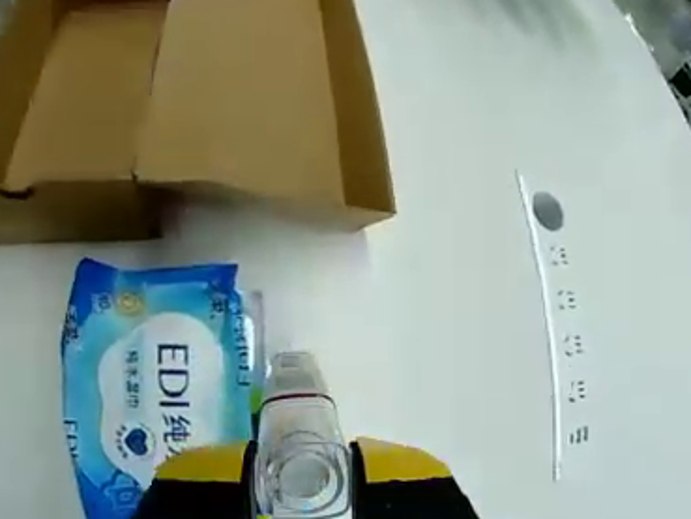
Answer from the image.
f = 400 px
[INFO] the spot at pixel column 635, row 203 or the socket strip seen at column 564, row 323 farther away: The spot at pixel column 635, row 203.
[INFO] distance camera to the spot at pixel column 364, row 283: 0.281m.
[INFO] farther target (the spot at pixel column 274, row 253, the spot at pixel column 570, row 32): The spot at pixel column 570, row 32.
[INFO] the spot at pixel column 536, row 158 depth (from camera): 0.370m.
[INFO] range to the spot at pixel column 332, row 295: 0.273m.
